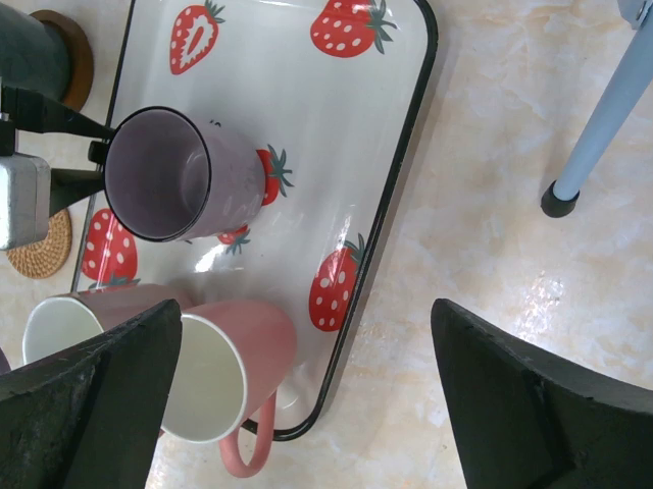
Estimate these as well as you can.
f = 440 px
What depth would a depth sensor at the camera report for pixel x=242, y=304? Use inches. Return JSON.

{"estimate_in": 12.6}

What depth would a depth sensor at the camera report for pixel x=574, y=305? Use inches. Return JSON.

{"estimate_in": 11.5}

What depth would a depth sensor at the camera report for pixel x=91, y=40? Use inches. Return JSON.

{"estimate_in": 16.2}

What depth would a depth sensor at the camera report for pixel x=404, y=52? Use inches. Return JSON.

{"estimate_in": 12.4}

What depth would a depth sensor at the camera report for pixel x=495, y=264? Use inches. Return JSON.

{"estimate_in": 12.0}

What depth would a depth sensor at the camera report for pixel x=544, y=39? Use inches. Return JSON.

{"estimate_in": 11.4}

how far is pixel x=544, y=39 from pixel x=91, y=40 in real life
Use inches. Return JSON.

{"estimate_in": 15.4}

